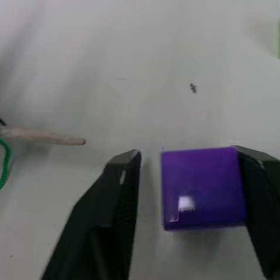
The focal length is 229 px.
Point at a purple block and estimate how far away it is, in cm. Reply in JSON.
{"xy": [201, 186], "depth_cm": 8.3}
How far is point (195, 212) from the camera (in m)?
0.081
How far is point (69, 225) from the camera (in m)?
0.064
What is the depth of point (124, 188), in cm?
7.4
